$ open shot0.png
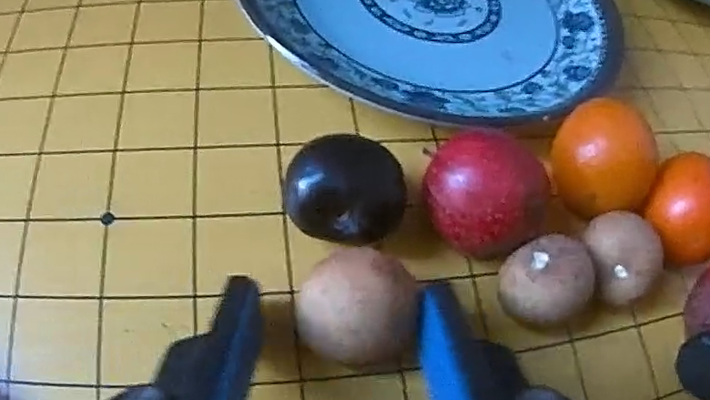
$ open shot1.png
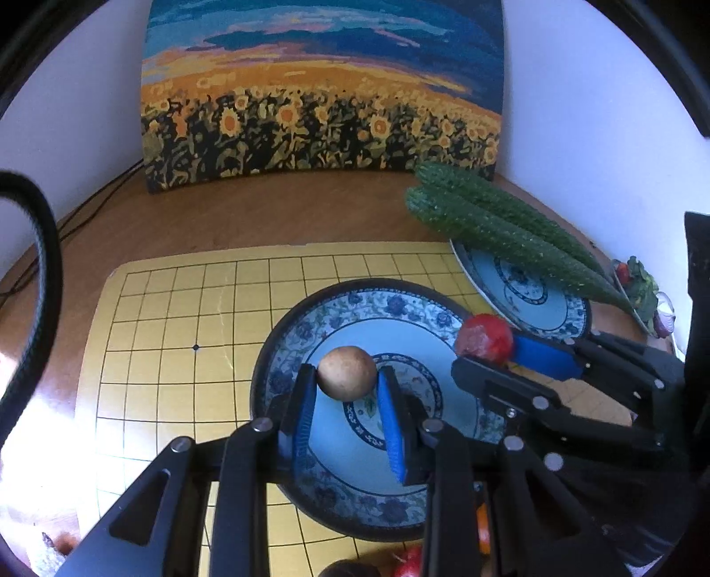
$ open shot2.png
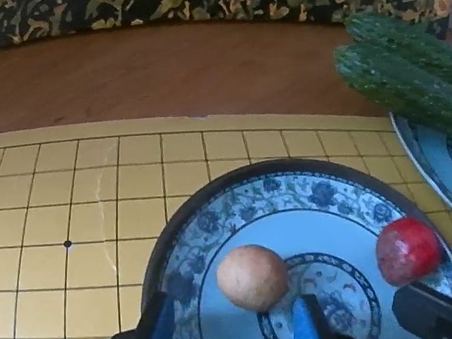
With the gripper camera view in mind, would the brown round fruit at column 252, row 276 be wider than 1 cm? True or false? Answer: true
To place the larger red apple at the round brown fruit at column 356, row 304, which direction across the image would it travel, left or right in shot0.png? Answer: left
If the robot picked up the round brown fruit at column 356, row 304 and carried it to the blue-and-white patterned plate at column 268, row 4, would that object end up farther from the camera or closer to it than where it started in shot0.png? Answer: farther
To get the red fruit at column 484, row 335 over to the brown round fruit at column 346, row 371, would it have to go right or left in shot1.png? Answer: left
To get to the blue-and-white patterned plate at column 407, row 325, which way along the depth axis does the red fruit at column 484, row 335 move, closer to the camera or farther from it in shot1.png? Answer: farther
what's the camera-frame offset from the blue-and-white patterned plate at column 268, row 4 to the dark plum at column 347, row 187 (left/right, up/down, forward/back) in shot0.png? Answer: 2.5 cm to the right, 5.7 cm down, 5.3 cm back
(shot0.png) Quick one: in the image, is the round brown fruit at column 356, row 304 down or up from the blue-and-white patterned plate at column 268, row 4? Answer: down
